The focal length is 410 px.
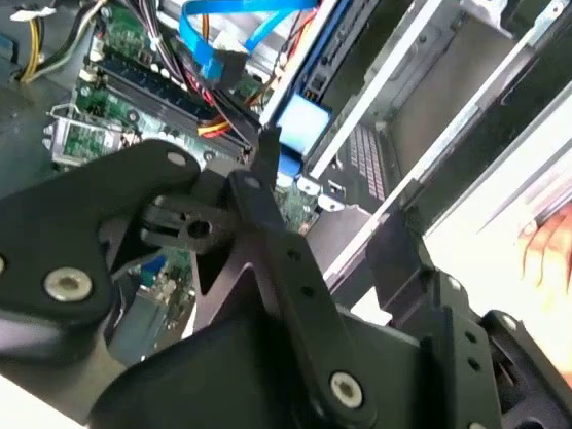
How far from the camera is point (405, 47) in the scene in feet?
0.605

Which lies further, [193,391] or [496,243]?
[496,243]

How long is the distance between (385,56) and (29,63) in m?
0.292

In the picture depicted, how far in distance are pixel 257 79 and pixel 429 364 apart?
30.7 cm

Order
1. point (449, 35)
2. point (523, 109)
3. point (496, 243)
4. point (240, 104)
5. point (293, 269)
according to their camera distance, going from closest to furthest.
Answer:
point (293, 269) → point (523, 109) → point (240, 104) → point (449, 35) → point (496, 243)

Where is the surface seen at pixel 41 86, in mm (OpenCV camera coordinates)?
(-210, -110, 358)

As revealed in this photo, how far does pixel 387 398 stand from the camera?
0.072 m

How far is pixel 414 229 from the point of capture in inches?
5.56

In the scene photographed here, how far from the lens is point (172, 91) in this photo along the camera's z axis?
1.126ft

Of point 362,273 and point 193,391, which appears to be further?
point 362,273

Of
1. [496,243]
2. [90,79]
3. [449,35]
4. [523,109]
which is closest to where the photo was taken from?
[523,109]

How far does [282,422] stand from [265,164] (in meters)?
0.084

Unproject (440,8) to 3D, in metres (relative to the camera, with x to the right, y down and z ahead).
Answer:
(0.118, -0.156, 0.305)

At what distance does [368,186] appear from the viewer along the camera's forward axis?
26.1 centimetres

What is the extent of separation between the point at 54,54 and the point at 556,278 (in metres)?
0.491

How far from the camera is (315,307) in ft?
0.246

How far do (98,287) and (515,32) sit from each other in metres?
0.180

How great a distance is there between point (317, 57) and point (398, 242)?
0.351 feet

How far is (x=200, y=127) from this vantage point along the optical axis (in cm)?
30.2

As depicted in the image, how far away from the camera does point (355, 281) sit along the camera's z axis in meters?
0.242

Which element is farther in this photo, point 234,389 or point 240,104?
point 240,104

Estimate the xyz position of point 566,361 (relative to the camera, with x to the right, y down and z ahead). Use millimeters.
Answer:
(316, 166, 440)

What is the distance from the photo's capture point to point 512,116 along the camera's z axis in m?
0.177
